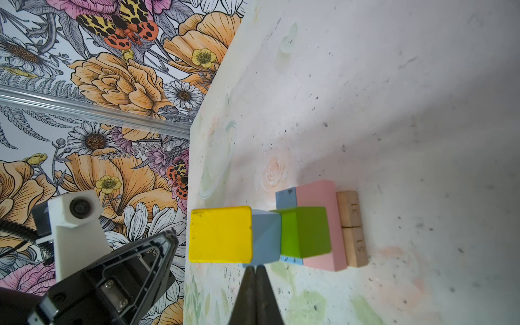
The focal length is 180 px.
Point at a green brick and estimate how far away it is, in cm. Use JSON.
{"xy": [306, 235], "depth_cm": 11.5}
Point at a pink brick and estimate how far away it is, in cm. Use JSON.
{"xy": [315, 194], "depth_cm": 14.0}
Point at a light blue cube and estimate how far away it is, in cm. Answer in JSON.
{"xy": [266, 220], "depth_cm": 11.9}
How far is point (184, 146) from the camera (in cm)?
77.6
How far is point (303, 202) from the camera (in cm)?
15.0
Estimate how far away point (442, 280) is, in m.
0.098
